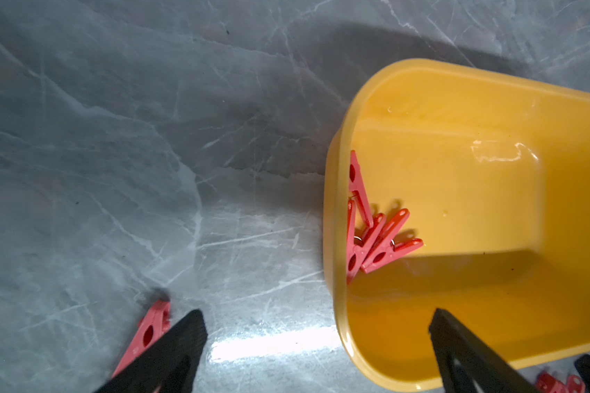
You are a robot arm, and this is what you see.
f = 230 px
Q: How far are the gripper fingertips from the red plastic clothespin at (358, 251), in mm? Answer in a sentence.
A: I estimate 76 mm.
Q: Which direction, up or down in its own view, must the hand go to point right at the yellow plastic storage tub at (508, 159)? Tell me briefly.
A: Up in the wrist-cam view.
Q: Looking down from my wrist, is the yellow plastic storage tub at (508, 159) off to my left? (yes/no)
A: No
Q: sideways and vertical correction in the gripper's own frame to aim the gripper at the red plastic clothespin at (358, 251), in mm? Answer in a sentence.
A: It's 25 mm to the right and 25 mm down in the gripper's frame.
